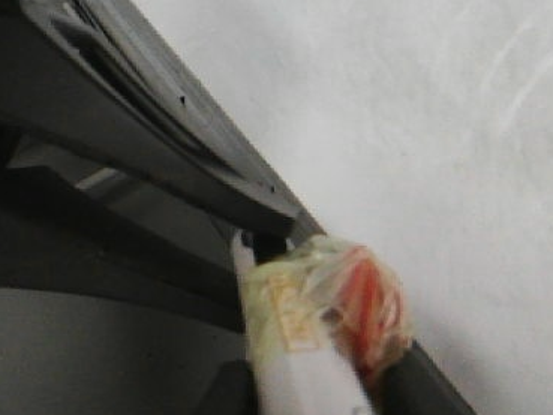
So how far away from us is the point at [280, 152] in this picture?
11.0 in

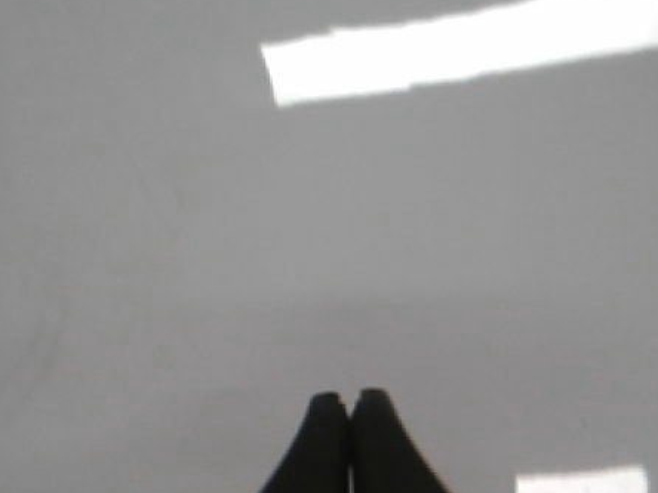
So how far away from us is the point at [85, 77] in this picture?
9.2 in

